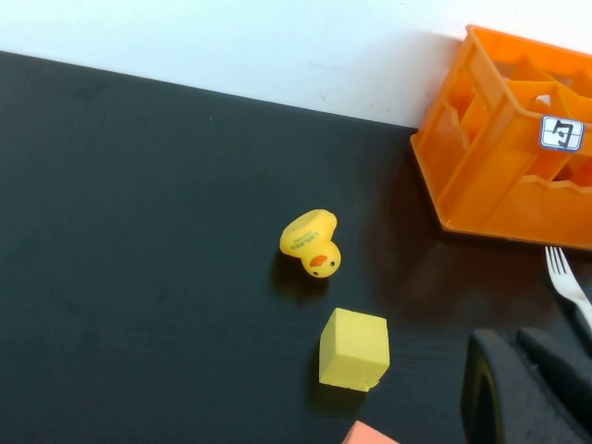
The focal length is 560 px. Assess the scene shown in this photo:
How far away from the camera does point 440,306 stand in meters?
0.460

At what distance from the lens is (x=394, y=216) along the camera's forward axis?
528 millimetres

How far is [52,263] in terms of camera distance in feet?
1.282

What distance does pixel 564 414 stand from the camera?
7.9cm

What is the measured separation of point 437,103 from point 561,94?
0.117 metres

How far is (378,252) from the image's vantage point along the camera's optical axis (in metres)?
0.487

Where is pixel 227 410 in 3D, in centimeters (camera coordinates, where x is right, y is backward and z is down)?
(-4.1, -34.7, 11.2)

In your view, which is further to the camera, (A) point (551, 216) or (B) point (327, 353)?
(A) point (551, 216)

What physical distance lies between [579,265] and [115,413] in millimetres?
446

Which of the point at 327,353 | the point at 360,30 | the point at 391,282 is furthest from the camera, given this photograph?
the point at 360,30

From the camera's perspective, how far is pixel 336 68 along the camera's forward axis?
0.592 m

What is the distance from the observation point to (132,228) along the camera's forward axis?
0.432m

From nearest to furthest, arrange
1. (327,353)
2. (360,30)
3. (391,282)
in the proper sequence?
(327,353) < (391,282) < (360,30)

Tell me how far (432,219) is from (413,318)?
0.436 ft

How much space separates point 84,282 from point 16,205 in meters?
0.089

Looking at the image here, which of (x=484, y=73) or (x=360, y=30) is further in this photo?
(x=360, y=30)

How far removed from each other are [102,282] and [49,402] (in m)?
0.092

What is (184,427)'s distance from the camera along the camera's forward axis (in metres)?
0.333

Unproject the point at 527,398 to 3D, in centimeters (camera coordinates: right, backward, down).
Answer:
(3.5, -8.3, 2.5)

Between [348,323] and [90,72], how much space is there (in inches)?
14.88

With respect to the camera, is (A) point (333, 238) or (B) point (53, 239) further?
(A) point (333, 238)

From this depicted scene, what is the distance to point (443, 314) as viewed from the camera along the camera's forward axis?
0.455 m

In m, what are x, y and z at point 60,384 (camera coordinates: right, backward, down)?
(-0.137, -0.332, 0.091)
